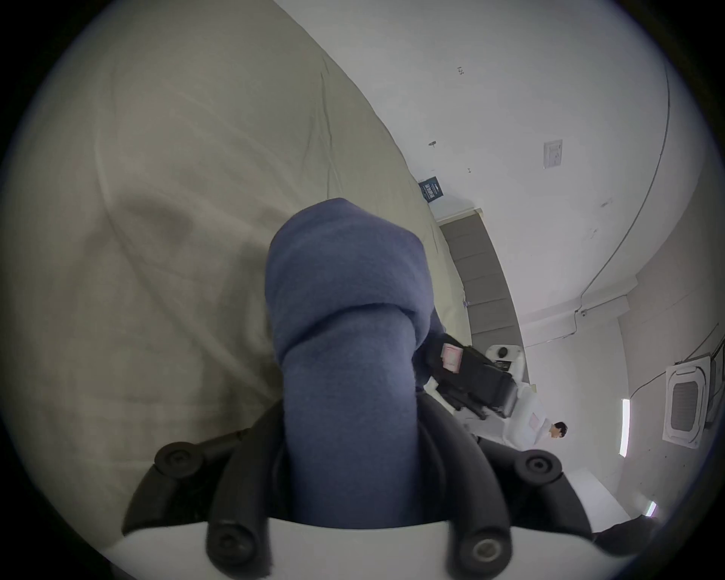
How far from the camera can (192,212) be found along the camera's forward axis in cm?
7.5

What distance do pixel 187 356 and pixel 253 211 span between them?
8.5 cm

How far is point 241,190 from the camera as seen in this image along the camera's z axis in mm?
102

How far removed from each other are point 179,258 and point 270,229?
0.196 feet

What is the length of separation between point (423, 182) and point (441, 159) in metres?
0.19

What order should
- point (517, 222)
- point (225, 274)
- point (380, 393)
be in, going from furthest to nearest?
point (517, 222)
point (225, 274)
point (380, 393)

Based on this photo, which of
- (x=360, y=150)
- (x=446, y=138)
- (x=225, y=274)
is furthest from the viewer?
(x=446, y=138)

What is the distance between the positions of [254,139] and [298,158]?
0.05 metres

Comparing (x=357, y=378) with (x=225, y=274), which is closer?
(x=357, y=378)

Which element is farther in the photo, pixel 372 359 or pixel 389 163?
pixel 389 163

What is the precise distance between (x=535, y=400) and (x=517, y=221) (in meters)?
1.84

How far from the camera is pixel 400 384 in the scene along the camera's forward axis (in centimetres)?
6.9

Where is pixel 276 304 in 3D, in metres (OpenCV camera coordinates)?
(-0.034, 0.006, 0.081)

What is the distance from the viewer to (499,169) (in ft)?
3.37

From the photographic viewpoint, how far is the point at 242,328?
0.292 feet

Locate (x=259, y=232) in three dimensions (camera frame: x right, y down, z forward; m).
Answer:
(-0.059, -0.033, 0.110)

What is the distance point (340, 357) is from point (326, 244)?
0.138 ft

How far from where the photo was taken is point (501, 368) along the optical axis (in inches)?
7.80

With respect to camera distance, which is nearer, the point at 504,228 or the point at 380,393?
the point at 380,393

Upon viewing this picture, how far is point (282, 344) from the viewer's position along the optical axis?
7.5cm

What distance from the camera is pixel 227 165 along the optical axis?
0.09 metres

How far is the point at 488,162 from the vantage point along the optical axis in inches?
39.32

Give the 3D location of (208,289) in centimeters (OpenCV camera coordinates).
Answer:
(-6.7, -0.1, 7.8)
